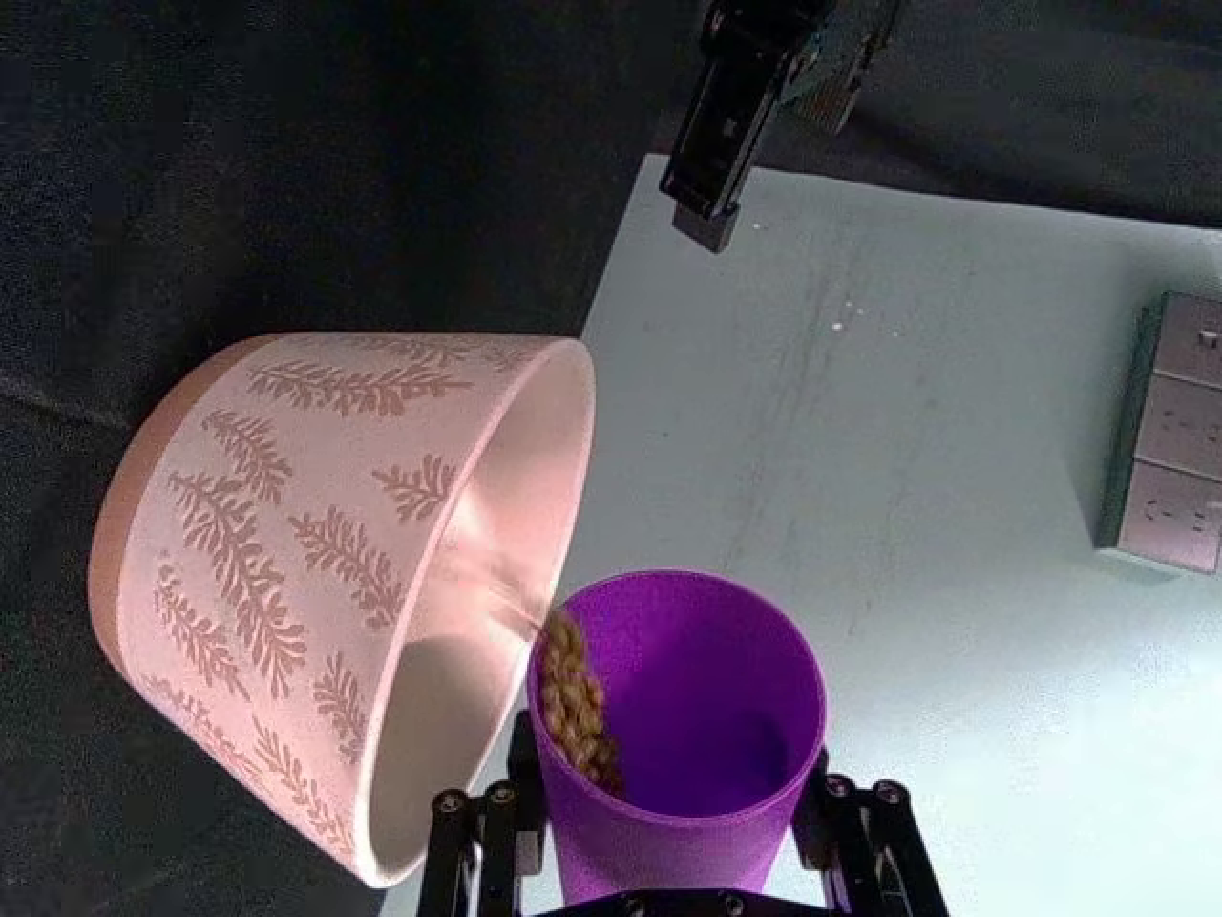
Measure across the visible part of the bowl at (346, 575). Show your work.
Physical span: about 10.2 cm
Opposite edges: (243, 785), (405, 334)
Span in pixels = sqrt((405 - 243)^2 + (785 - 334)^2) = 479 px
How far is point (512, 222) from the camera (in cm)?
33.1
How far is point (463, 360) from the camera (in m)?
0.156
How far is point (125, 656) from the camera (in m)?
0.160
